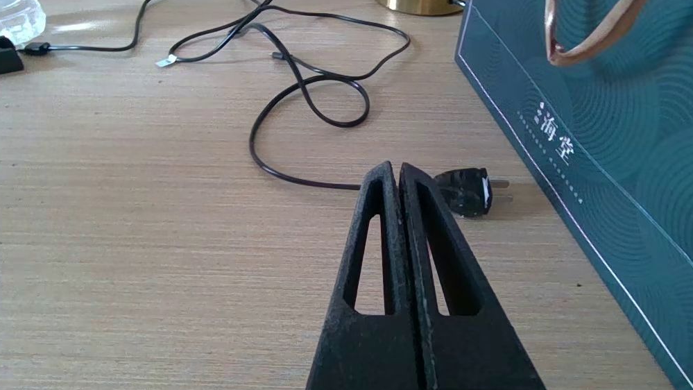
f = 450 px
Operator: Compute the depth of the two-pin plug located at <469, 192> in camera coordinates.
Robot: Its depth is about 0.272 meters.
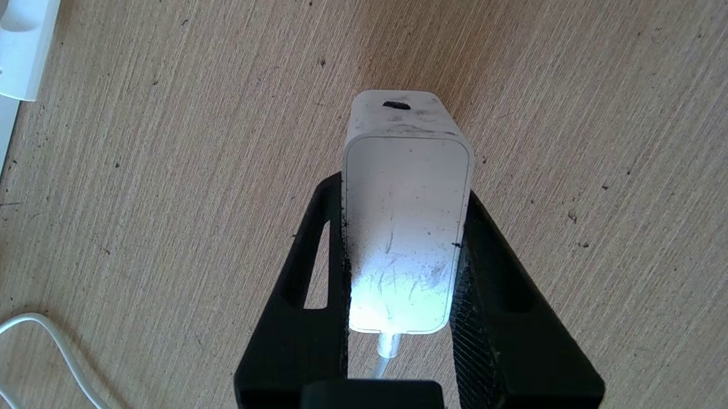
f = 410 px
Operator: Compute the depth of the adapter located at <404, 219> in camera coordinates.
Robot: Its depth is about 0.097 meters.
